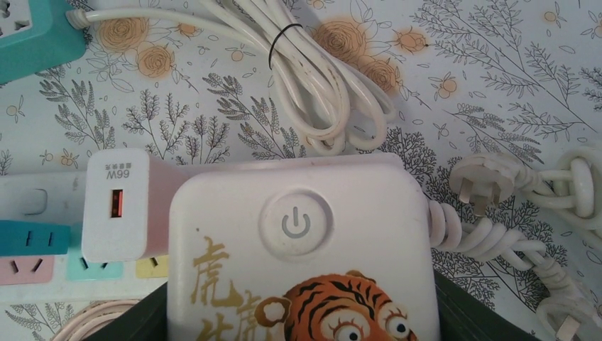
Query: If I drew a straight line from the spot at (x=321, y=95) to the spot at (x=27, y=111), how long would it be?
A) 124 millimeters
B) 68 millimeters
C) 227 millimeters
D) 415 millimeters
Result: C)
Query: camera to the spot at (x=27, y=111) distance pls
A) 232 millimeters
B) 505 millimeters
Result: A)
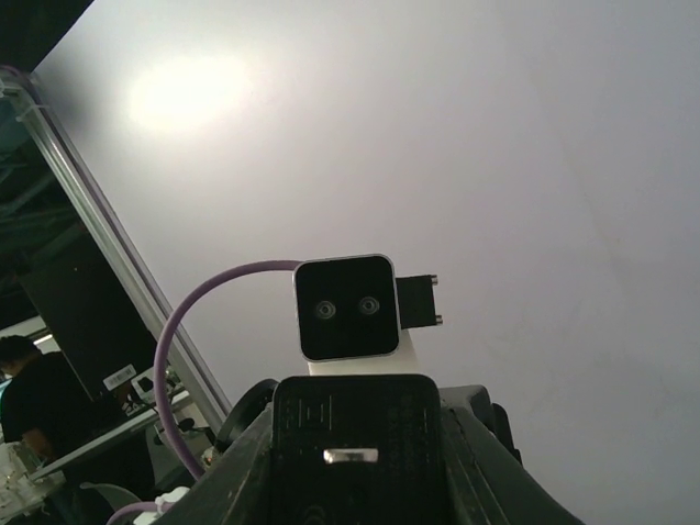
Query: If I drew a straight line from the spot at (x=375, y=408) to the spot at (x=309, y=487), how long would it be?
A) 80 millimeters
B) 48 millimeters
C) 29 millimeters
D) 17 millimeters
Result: D)
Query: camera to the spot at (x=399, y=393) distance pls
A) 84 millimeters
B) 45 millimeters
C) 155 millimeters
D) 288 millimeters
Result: A)
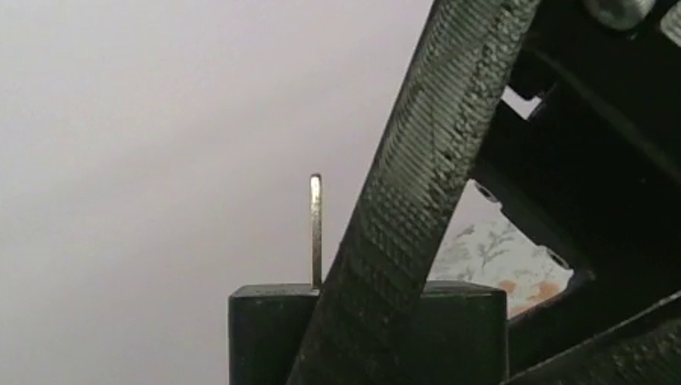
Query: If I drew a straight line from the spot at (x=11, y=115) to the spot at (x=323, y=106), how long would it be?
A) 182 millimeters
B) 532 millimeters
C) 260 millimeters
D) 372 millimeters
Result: C)
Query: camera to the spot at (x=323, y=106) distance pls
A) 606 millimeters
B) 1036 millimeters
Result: A)
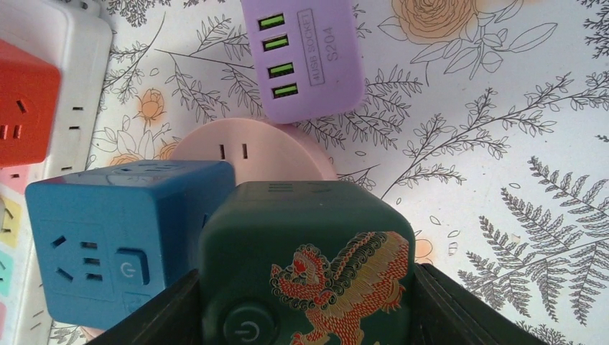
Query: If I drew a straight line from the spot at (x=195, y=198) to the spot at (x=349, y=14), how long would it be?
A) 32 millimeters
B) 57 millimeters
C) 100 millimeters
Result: C)
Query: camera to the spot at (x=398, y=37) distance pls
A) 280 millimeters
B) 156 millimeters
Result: B)
